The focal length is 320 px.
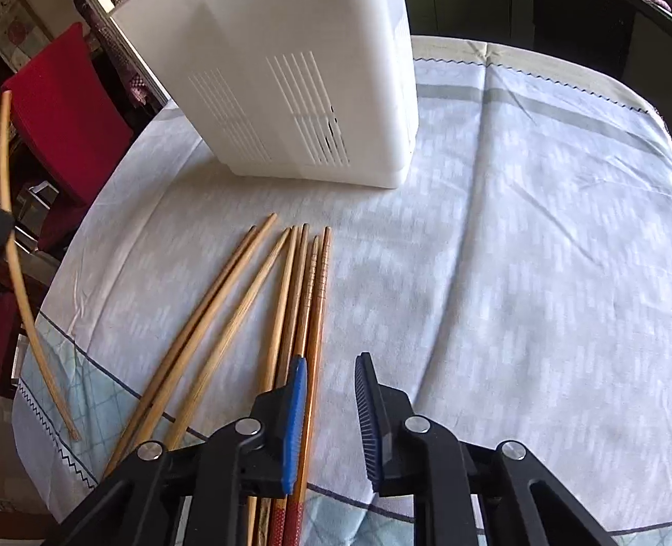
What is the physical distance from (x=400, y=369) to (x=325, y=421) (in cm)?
4.2

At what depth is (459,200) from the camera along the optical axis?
0.172 m

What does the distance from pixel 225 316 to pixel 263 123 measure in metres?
0.112

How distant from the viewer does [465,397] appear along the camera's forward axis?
0.415 feet

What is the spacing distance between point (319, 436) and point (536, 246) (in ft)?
0.486

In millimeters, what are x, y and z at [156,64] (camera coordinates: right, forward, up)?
(-98, 128, 118)

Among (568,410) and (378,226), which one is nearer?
(568,410)

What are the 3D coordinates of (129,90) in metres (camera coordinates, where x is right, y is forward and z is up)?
(-0.822, 0.930, 0.753)

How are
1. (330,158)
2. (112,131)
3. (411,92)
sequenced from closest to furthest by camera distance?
(411,92) < (330,158) < (112,131)

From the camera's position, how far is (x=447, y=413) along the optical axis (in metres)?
0.125

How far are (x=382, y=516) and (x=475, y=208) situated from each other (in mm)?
166

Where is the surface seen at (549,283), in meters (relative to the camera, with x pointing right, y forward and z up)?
(0.110, 0.138, -0.004)

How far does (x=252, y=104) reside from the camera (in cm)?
14.8

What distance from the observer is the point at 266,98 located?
142mm

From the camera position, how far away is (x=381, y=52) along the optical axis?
10.4 cm

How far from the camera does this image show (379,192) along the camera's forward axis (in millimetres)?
187

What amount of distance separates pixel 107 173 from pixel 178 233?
1018mm

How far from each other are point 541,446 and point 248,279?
18.0 centimetres

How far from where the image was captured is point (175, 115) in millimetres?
321

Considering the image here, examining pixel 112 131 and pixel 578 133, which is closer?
pixel 578 133

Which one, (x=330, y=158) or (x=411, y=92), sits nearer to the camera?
(x=411, y=92)

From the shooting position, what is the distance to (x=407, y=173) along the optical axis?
18.9cm

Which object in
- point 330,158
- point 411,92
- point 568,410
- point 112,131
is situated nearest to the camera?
point 568,410
